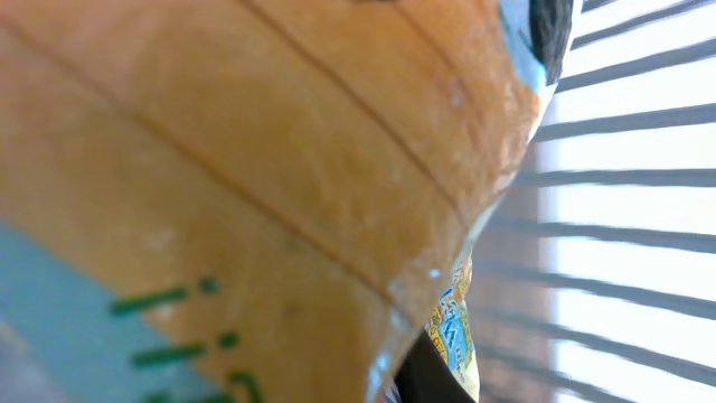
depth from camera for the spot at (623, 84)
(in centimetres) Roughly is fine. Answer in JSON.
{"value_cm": 47}
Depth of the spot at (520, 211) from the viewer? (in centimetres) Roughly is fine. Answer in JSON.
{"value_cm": 53}
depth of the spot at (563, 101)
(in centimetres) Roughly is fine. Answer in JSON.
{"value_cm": 53}
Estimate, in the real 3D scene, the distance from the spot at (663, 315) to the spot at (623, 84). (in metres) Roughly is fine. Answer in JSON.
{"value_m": 0.30}
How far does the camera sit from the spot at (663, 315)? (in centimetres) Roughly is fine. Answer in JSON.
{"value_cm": 46}
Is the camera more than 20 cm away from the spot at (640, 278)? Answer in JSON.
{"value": true}
